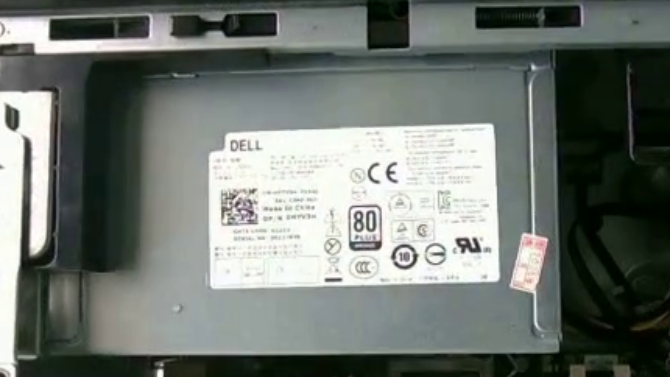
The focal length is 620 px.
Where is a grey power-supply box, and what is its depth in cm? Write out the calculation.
Pixel: (315, 206)
Edge pixels: (110, 210), (556, 203)
Size in pixels = √((556 − 110)² + (210 − 203)²) = 446 px
Actual size ≈ 12.1 cm
Depth = focal length × actual size ÷ size in pixels = 620 × 12.1 ÷ 446 = 16.8 cm
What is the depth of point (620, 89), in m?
0.180
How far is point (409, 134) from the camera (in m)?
0.167
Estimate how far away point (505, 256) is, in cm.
16.4
